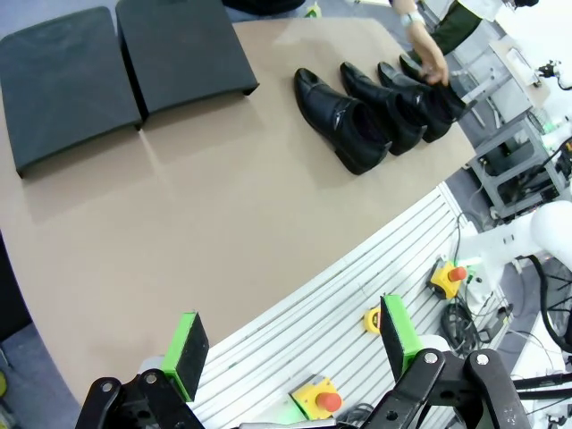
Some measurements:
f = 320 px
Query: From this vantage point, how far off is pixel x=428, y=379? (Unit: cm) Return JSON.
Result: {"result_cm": 9.3}
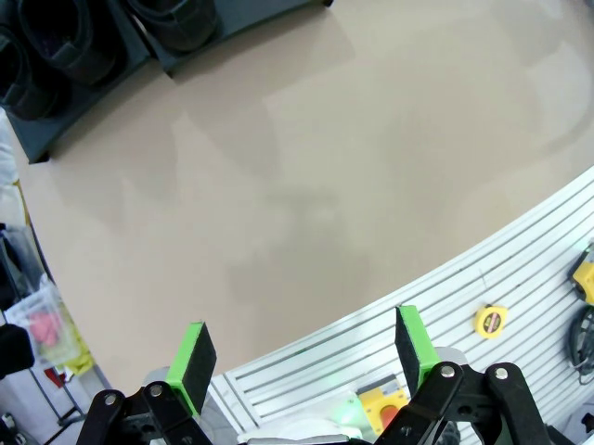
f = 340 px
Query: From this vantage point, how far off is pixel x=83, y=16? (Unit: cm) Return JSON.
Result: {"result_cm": 23.4}
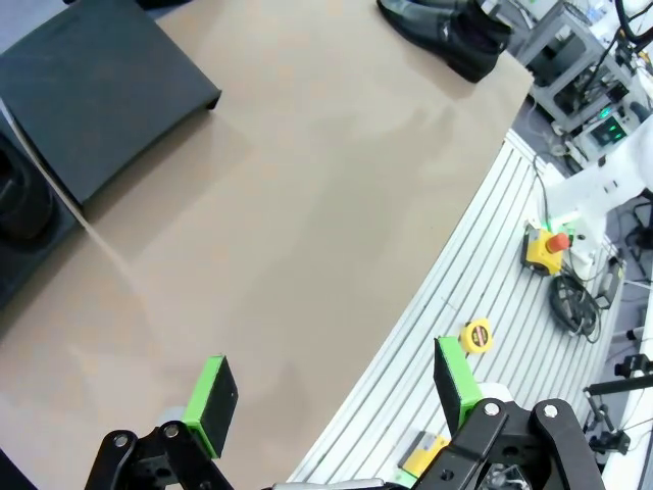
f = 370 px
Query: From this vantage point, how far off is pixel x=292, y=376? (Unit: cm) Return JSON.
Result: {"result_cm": 39.6}
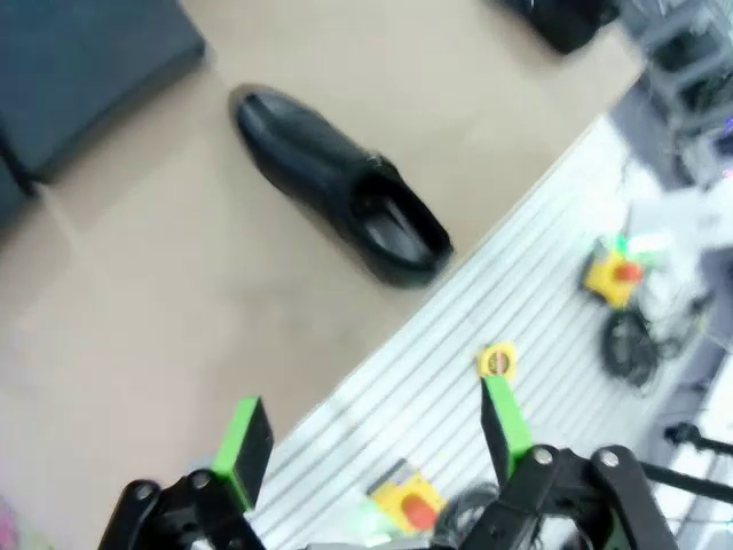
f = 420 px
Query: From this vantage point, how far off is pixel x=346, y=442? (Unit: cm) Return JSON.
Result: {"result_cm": 54.5}
